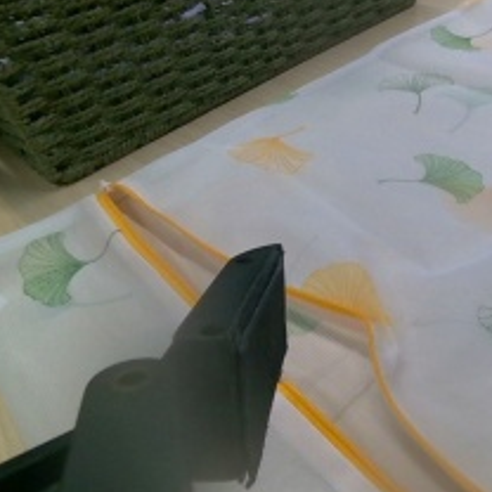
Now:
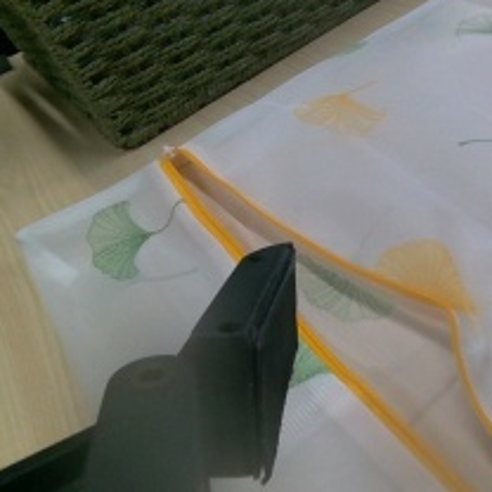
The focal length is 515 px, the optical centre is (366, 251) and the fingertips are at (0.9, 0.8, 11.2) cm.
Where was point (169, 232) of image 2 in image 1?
[104, 261]
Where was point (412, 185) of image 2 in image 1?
[336, 217]
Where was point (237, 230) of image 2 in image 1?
[172, 258]
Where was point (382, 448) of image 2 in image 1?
[307, 442]
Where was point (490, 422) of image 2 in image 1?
[405, 417]
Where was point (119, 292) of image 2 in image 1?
[51, 317]
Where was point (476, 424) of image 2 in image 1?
[392, 420]
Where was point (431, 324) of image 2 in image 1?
[350, 335]
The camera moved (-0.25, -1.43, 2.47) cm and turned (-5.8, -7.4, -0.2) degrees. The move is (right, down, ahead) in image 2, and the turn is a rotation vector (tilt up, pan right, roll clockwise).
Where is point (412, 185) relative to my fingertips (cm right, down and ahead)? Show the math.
Same point in image 1: (336, 217)
Lens distortion: small
With the camera's turn undone = (336, 217) rotated by (5.8, 7.4, 0.2) degrees = (403, 164)
Shift in y = 164 - 185 = -21 px
Pixels from centre = 164 - 251 = -87 px
Depth = (focal length · move down - pixels from centre · move ahead) / shift = (515 · (-1.43) - (-87) · 2.47) / (-21) = (-736.45 - (-214.89)) / (-21) = -521.56 / (-21) = 24.8 cm
Right of the camera = (x - centre x) · depth / focal length = (412 - 366) · 24.8 / 515 = 2.2 cm
Down from the camera = (y - centre y) · depth / focal length = (185 - 251) · 24.8 / 515 = -3.2 cm
From the fingertips = (right, down, depth) - fingertips = (2.2, -3.2, 24.8) - (0.9, 0.8, 11.2) = (1.3, -4.0, 13.6) cm
Between the fingers? no
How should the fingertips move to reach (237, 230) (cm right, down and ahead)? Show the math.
Same point in image 1: (172, 258)
Lens distortion: small
With the camera's turn undone = (172, 258) rotated by (5.8, 7.4, 0.2) degrees = (244, 206)
Shift in y = 206 - 230 = -24 px
Pixels from centre = 206 - 251 = -45 px
Depth = (focal length · move down - pixels from centre · move ahead) / shift = (515 · (-1.43) - (-45) · 2.47) / (-24) = (-736.45 - (-111.15)) / (-24) = -625.3 / (-24) = 26.1 cm
Right of the camera = (x - centre x) · depth / focal length = (237 - 366) · 26.1 / 515 = -6.5 cm
Down from the camera = (y - centre y) · depth / focal length = (230 - 251) · 26.1 / 515 = -1.1 cm
From the fingertips = (right, down, depth) - fingertips = (-6.5, -1.1, 26.1) - (0.9, 0.8, 11.2) = (-7.4, -1.9, 14.9) cm
Between the fingers? no
